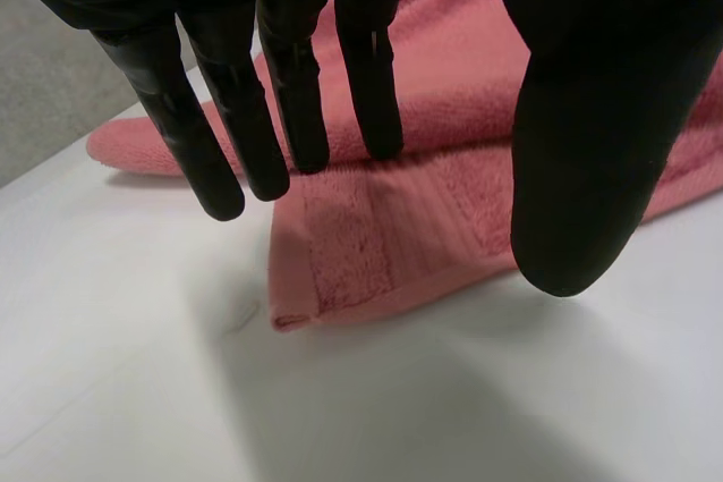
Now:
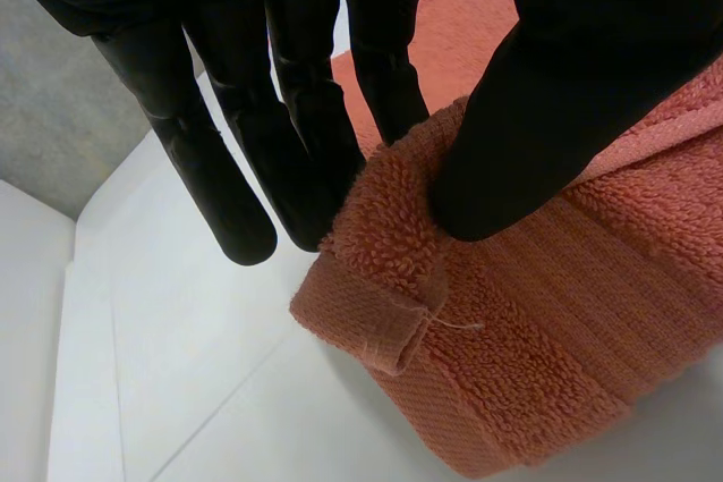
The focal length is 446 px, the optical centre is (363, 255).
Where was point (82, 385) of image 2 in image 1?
out of view
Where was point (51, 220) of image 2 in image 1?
out of view
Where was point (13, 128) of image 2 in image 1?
out of view
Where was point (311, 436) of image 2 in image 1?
out of view
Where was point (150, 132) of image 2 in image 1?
[43, 162]
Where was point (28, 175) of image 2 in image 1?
out of view
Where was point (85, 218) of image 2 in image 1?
out of view
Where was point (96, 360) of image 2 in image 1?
out of view
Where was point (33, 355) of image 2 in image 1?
out of view
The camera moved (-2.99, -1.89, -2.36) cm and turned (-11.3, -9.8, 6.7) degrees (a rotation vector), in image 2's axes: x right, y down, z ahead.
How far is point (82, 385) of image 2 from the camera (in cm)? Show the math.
Match in image 1: out of view, so can't triangulate
Estimated depth ≈ 33.0 cm
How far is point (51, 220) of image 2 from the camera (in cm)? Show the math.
Match in image 1: out of view, so can't triangulate
Estimated depth ≈ 58.5 cm
